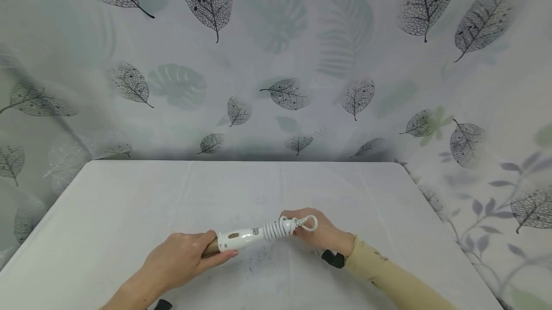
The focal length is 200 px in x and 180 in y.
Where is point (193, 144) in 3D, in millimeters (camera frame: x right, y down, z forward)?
(-272, -38, 688)

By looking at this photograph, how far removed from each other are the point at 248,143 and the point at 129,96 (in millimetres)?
361

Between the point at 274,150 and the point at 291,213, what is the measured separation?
0.366m

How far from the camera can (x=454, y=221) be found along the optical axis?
20.71 inches

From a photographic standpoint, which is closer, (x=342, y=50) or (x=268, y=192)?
(x=342, y=50)

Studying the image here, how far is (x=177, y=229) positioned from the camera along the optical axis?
0.488 m

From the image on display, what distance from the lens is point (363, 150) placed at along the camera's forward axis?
0.759 meters

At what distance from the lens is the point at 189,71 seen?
1.633 ft

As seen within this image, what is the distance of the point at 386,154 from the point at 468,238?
0.358m

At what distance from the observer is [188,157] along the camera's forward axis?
0.724 meters

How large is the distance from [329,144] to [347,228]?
0.321 meters

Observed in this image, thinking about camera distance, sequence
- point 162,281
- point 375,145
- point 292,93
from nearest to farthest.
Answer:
point 162,281 → point 292,93 → point 375,145

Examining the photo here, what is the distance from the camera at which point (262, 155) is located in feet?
2.473

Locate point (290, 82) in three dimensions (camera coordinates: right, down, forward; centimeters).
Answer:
(4.2, -20.8, 52.2)

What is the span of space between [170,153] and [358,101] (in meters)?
0.618

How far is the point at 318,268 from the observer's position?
456mm

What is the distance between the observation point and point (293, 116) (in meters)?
0.624

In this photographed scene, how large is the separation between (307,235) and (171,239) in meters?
0.235

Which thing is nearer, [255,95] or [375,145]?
[255,95]

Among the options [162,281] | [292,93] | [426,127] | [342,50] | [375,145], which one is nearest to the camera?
[162,281]

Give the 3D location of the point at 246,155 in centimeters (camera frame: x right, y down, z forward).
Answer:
(-10.2, 0.2, 74.4)

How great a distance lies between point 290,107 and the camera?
586 millimetres

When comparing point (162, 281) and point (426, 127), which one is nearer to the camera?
point (162, 281)
